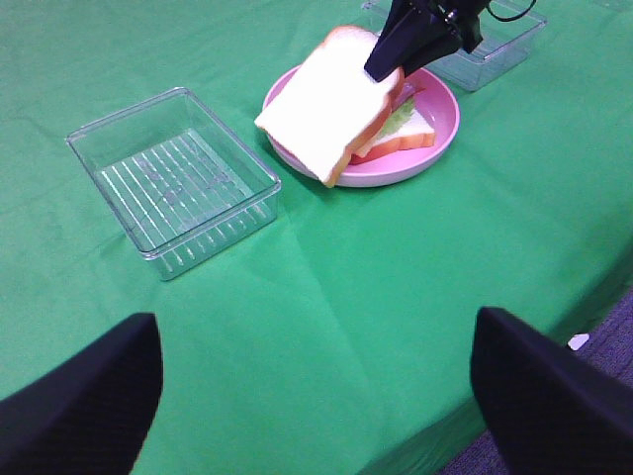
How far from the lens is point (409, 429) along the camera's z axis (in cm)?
34.1

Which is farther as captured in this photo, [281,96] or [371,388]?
[281,96]

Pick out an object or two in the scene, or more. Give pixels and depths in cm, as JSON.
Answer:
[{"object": "plate", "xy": [440, 139], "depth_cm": 51.2}]

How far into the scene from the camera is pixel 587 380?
84 mm

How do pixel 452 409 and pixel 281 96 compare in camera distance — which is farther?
pixel 281 96

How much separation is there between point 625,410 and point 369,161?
1.453 feet

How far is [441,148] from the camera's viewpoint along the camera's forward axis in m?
0.48

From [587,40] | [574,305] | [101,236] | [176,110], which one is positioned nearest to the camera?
[574,305]

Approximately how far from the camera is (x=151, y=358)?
0.369 ft

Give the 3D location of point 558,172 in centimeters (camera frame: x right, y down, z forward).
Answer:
(24.7, -4.4, 49.9)

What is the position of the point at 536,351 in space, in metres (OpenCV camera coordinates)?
(0.042, 0.026, 0.094)

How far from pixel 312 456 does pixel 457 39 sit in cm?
35.0

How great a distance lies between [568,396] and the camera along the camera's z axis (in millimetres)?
81

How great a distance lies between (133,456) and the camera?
0.341 ft

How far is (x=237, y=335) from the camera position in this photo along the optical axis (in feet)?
1.28

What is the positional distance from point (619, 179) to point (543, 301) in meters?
0.18

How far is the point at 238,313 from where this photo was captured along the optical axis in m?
0.40

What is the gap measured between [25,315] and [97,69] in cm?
36.5
